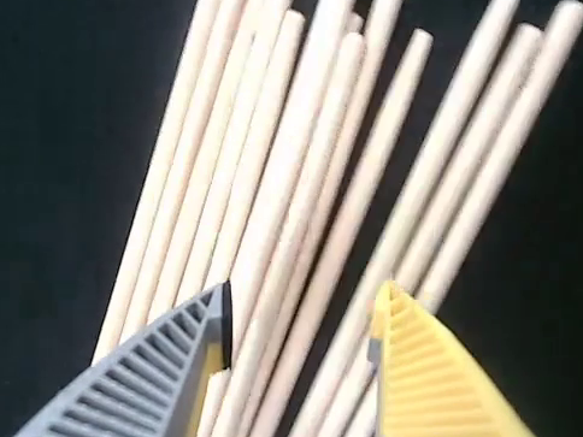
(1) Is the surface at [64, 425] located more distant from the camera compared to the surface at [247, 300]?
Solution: No
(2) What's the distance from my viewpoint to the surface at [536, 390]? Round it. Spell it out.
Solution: Thirteen centimetres
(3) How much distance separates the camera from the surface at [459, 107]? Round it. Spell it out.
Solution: Thirteen centimetres
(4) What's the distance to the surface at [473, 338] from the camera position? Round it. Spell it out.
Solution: Thirteen centimetres
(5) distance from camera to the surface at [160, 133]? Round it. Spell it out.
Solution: Fourteen centimetres
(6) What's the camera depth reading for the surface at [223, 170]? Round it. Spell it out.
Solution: Fourteen centimetres
